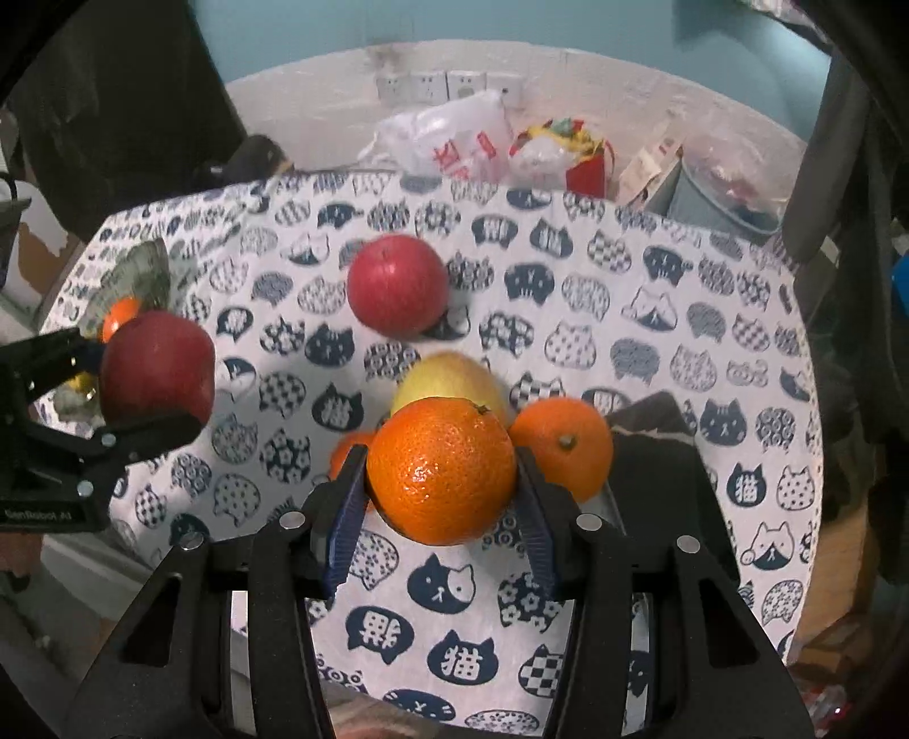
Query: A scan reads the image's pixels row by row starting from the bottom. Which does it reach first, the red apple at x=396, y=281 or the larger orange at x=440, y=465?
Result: the larger orange
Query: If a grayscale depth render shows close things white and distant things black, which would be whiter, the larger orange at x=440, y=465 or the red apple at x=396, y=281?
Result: the larger orange
